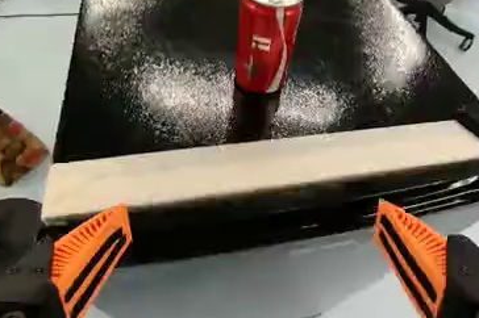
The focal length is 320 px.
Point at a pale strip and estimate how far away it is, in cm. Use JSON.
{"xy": [165, 178], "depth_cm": 27.1}
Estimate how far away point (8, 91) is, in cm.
132.1
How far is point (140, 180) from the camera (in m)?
0.267
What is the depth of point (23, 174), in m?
1.084
